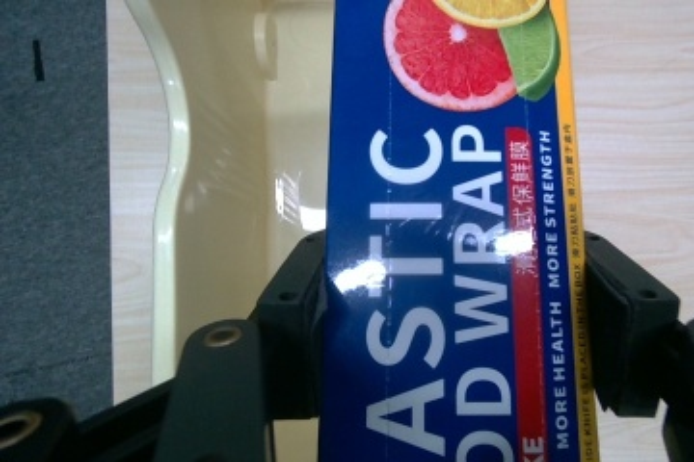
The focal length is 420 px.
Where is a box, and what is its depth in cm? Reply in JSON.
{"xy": [457, 384], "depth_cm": 8.0}
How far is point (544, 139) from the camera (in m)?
0.09
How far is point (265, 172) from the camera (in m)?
0.34
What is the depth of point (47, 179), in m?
0.95
